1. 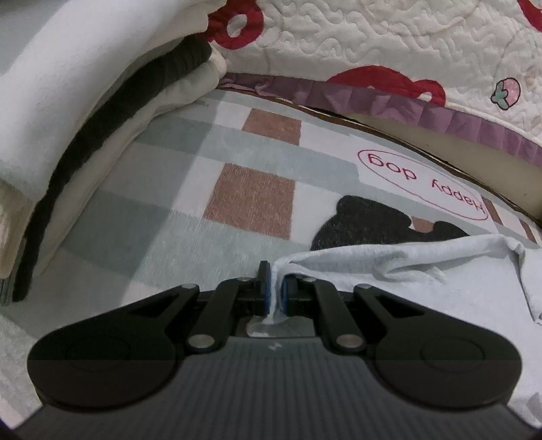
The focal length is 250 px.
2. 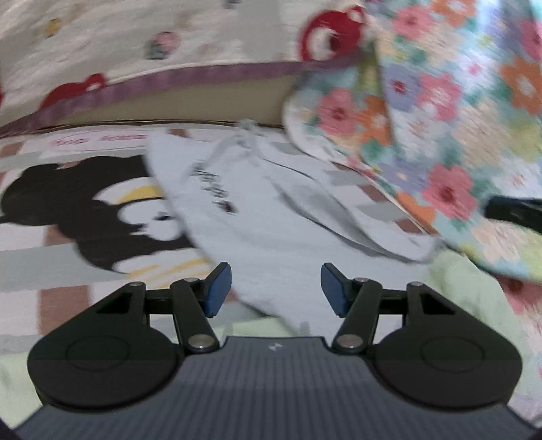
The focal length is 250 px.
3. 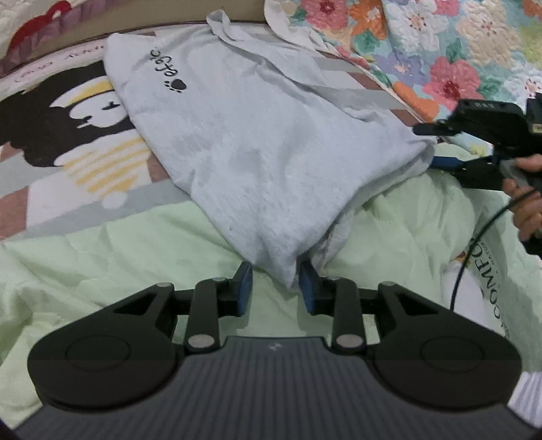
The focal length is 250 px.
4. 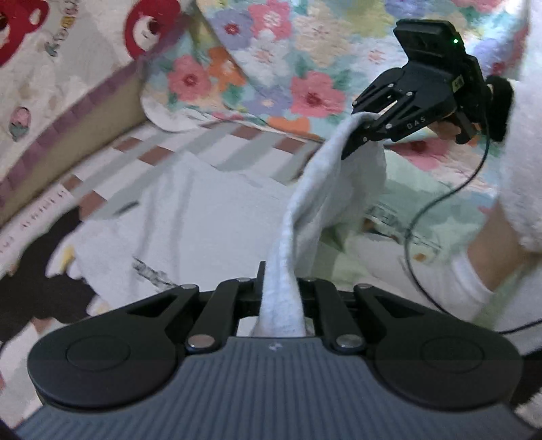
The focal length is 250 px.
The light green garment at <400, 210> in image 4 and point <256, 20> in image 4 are 0.644 m apart.
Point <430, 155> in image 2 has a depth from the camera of 0.565 m.
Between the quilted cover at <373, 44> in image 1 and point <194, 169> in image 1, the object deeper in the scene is the quilted cover at <373, 44> in image 1.
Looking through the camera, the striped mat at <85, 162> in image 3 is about 0.193 m away.
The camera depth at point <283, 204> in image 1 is 0.216 m.
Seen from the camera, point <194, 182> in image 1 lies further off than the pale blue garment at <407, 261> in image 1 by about 0.037 m.
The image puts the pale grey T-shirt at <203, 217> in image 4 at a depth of 0.435 m.
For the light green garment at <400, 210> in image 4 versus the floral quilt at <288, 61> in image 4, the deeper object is the floral quilt.
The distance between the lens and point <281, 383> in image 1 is 0.047 m.
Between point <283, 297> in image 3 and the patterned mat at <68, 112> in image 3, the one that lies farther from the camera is the patterned mat at <68, 112> in image 3.
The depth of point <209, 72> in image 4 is 0.721 m.
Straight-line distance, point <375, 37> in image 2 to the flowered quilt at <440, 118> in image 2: 0.309 m.
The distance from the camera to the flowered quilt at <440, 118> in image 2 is 0.529 m.
